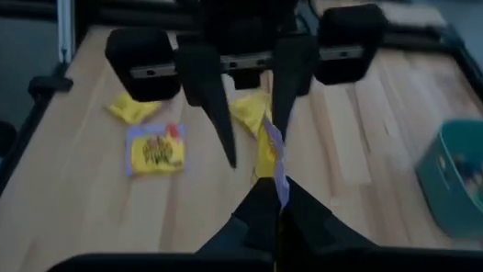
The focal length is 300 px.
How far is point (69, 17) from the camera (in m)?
0.49
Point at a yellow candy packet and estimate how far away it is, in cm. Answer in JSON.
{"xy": [128, 108], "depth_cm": 43.9}
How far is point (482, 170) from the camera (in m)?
0.42
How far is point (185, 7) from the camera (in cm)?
59.6
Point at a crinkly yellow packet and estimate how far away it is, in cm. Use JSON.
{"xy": [156, 151], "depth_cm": 39.9}
